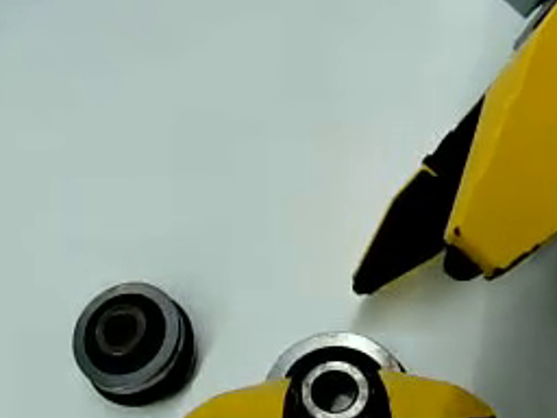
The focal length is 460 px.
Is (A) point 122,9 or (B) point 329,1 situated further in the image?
(A) point 122,9

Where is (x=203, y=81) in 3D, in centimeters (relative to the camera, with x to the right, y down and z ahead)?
(-4.8, -7.9, 27.9)

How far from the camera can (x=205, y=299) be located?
175 mm

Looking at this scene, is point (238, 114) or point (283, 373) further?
point (238, 114)

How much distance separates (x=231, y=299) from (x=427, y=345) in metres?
0.074

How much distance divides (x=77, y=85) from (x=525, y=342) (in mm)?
317

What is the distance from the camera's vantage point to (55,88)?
312mm

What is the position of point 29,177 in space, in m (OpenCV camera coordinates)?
(-0.148, -0.016, 0.244)

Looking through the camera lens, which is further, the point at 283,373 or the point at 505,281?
the point at 505,281

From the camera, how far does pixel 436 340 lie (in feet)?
0.487

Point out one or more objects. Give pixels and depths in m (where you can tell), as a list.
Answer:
- metal wheel (336, 397): 0.130 m
- black rubber ring (133, 342)

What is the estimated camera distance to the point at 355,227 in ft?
0.613

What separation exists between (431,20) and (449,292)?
219 mm

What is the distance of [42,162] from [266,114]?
0.139 meters

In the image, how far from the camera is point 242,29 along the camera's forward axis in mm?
322

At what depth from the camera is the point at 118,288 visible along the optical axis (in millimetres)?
161

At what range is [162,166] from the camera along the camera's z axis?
0.759 ft

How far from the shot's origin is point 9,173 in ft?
0.823
